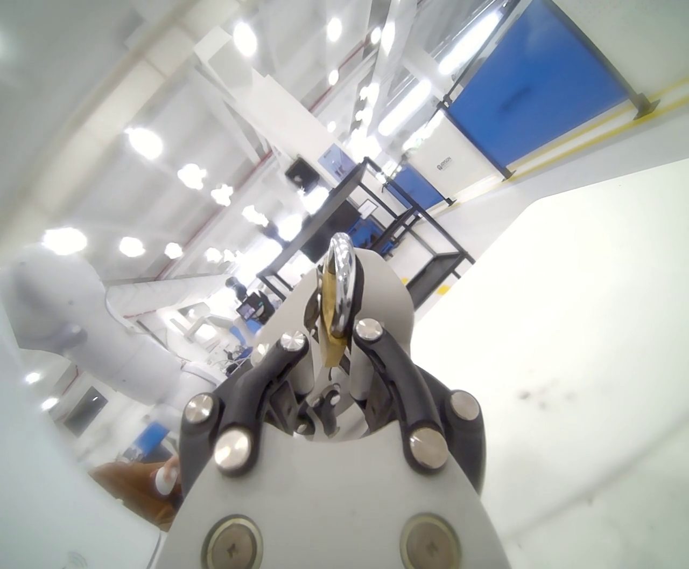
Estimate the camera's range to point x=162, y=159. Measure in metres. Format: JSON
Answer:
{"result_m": 3.569}
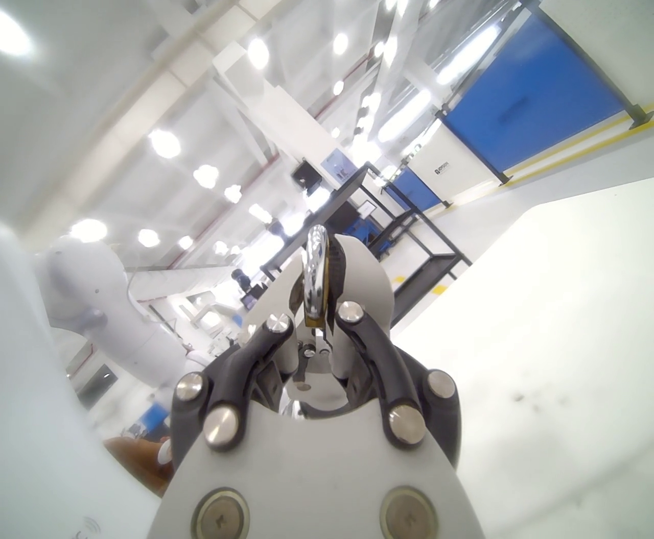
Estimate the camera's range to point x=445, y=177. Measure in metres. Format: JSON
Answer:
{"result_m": 3.444}
